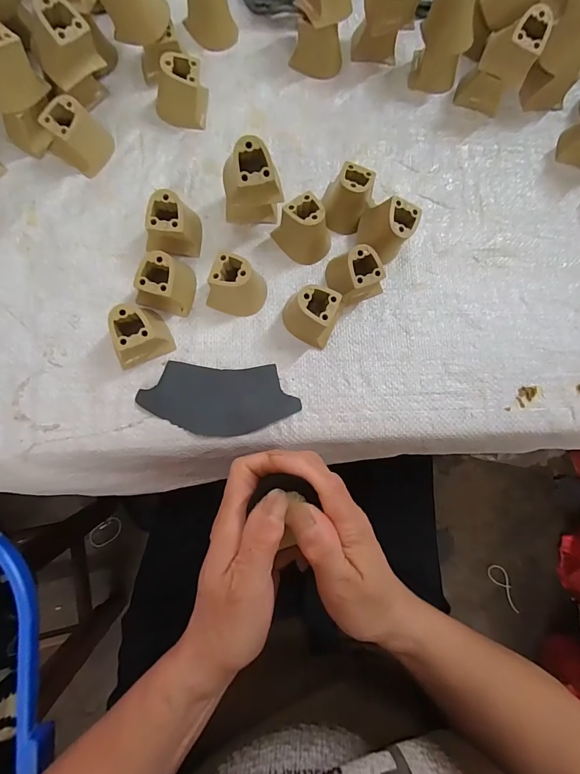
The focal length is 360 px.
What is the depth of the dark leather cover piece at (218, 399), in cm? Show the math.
Opposite edges: (135, 398), (302, 404)
Actual span ~ 13.4 cm
Span in pixels = sqrt((302 - 135)**2 + (404 - 398)**2) = 167 px
Depth = focal length * actual span / span in pixels = 360 * 13.4 / 167 = 28.9 cm
